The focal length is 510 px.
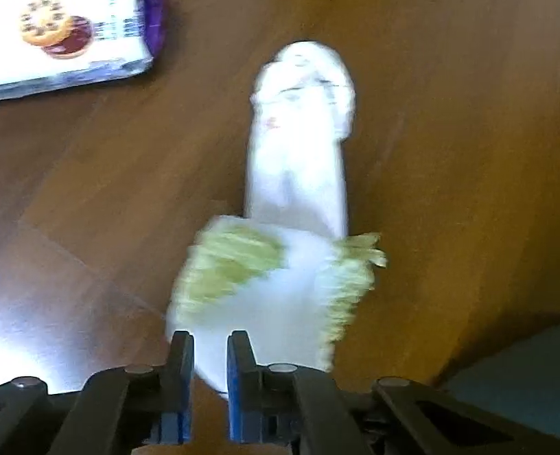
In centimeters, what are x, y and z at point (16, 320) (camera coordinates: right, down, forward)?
(-12.2, 4.4, 21.6)

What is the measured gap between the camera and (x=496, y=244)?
0.983 feet

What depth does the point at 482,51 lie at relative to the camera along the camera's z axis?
32.1 centimetres

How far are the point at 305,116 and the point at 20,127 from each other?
0.461ft

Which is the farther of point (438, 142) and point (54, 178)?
point (438, 142)

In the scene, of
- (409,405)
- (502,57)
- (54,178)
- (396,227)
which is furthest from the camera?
(502,57)

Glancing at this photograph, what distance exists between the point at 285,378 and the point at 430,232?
0.663 feet

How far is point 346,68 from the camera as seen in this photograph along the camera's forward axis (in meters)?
0.286

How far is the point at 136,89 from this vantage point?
24.9cm

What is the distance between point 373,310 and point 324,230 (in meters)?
0.063

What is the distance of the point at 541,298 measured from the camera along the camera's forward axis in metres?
0.305

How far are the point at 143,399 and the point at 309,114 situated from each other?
0.577 feet

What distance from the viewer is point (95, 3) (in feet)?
0.652

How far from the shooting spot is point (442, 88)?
1.000 feet

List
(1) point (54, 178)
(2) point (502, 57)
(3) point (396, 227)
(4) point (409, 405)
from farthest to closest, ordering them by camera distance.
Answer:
(2) point (502, 57) → (3) point (396, 227) → (1) point (54, 178) → (4) point (409, 405)

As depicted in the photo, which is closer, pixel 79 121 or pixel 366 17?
pixel 79 121

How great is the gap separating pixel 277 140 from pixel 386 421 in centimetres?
17.2

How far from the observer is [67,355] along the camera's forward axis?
221 millimetres

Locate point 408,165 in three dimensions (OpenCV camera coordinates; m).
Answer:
(0.074, -0.035, 0.288)

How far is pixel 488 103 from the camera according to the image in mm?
315

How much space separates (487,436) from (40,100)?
241mm

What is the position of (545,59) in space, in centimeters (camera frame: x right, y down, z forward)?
(20.7, -12.5, 34.1)

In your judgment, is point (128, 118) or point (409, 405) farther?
point (128, 118)
